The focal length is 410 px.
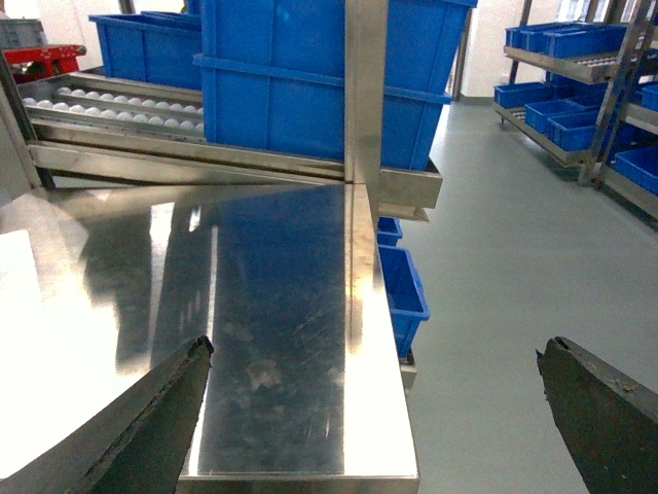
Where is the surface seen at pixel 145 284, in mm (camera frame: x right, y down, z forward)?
(-222, 33, 480)

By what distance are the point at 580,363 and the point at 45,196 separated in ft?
2.804

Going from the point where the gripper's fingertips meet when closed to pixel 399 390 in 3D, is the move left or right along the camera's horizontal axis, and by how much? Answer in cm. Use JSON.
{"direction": "right", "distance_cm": 4.5}

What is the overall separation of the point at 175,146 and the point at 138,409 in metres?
0.781

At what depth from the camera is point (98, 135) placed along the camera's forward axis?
764 mm

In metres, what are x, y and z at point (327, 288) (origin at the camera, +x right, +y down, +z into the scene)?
(-0.010, 0.038, 0.474)

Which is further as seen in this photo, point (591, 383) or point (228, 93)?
point (228, 93)

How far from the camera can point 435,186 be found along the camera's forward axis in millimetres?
814

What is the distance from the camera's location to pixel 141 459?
75 mm

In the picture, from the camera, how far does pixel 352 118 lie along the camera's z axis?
69.4cm

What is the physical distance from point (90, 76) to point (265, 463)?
1.240 meters

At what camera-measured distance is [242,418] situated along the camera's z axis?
1.052 ft

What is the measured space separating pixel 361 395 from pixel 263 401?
80 mm

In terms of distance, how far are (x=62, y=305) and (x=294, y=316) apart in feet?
0.836

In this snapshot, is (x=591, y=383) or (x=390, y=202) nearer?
(x=591, y=383)

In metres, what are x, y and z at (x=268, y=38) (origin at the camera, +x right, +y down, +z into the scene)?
(-0.118, -0.384, 0.721)

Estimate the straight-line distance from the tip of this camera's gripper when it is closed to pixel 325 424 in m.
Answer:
0.241

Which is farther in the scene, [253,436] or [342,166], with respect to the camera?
[342,166]

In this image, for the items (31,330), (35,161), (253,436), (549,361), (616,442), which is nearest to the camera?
(616,442)

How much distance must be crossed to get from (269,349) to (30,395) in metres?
0.199

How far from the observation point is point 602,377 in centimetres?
8.0

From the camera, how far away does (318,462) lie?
28.9 cm

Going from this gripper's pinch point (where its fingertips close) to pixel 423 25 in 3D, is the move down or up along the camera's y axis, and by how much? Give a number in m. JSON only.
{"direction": "up", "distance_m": 0.415}

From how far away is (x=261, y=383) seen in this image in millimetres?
352

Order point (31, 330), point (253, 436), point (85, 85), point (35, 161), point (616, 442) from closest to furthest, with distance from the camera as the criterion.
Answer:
point (616, 442) → point (253, 436) → point (31, 330) → point (35, 161) → point (85, 85)

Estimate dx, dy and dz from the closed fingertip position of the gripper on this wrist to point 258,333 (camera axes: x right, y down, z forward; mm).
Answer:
(-85, 54, 306)

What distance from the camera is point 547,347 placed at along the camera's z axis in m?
0.095
